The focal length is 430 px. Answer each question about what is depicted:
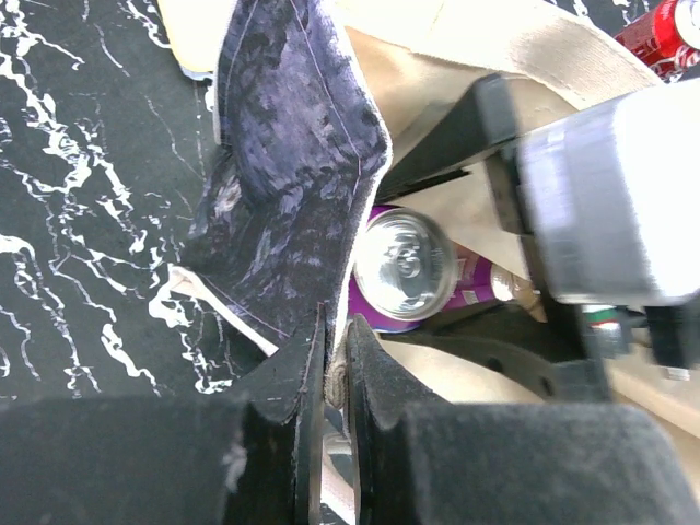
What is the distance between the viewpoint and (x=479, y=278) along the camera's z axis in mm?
314

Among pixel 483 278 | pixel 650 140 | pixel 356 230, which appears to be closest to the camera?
pixel 650 140

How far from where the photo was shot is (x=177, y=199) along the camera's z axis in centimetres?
38.7

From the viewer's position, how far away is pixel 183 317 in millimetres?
383

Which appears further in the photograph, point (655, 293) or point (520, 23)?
point (520, 23)

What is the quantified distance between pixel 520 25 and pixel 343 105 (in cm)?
7.8

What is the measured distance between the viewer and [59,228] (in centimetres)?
36.6

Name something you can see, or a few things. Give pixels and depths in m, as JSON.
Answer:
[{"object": "can", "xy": [405, 263], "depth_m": 0.205}]

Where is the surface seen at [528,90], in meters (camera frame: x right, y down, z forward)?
(0.078, -0.073, 0.177)

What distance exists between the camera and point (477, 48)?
6.38 inches

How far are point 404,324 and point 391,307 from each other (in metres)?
0.01

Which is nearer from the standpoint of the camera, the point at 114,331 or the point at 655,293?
the point at 655,293

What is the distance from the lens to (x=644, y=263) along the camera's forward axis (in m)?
0.08

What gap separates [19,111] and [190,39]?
6.34 inches

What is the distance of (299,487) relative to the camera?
61 mm

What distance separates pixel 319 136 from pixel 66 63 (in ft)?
1.15

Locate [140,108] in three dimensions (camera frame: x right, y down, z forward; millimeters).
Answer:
(-182, -141, 384)

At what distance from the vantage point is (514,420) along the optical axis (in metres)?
0.03
